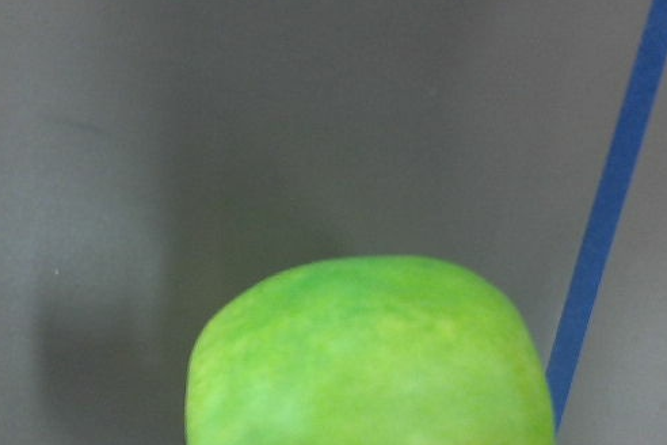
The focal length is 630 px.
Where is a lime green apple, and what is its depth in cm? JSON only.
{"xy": [370, 433], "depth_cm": 10.7}
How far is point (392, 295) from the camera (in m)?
0.121
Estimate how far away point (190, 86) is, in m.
0.148
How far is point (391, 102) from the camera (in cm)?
16.0
